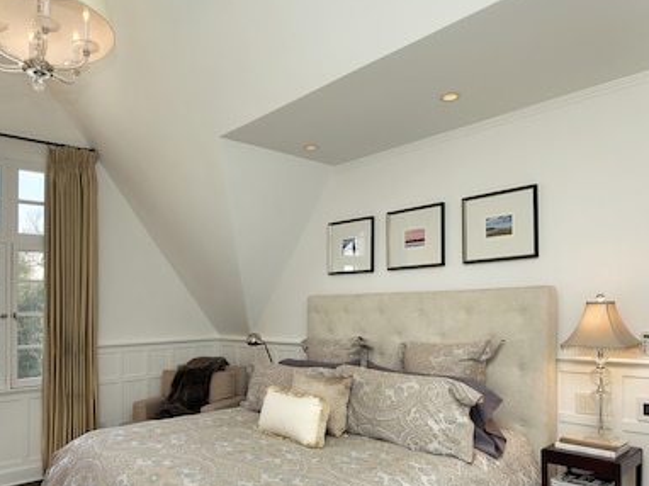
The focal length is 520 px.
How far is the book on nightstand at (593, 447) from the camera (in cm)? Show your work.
Edges: (554, 442), (631, 448)
Actual size: about 36.9 cm
Size in pixels = sqrt((631 - 554)^2 + (448 - 442)^2) = 77 px
Depth = focal length * actual size / size in pixels = 520 * 36.9 / 77 = 249.2 cm
